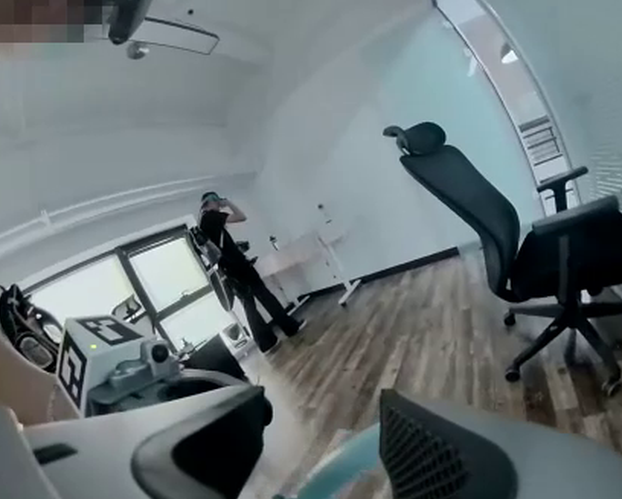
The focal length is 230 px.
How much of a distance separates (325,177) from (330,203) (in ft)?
1.025

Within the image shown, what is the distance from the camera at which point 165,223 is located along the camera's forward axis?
8.256 ft

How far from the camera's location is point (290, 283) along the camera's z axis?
140.16 inches

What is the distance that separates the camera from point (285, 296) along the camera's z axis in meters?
3.450

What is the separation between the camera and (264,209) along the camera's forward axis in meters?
3.383

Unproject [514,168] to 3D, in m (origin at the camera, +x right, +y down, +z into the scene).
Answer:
(1.828, -0.801, 1.642)

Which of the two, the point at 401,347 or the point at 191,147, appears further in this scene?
the point at 191,147

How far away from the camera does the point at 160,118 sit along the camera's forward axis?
2.682 metres

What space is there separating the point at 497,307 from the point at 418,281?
3.279ft

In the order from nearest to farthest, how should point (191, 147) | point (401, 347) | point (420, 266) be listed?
point (401, 347) < point (420, 266) < point (191, 147)

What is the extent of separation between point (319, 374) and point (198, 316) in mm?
1904

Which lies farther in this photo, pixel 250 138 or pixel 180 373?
pixel 250 138

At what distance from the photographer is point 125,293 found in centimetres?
217.8

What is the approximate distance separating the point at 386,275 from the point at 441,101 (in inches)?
76.97

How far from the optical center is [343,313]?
7.600 feet

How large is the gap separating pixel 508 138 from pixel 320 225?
2235mm

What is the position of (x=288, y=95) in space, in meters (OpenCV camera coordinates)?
(-0.289, -1.914, 2.646)

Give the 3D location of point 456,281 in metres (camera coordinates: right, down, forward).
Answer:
(1.210, 0.243, 1.694)

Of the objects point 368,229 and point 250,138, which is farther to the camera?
point 250,138

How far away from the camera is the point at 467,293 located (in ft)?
4.707

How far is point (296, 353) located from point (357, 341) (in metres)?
0.633

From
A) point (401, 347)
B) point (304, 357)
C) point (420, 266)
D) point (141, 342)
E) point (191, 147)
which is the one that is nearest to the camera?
point (141, 342)

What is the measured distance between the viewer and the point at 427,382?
3.000 ft
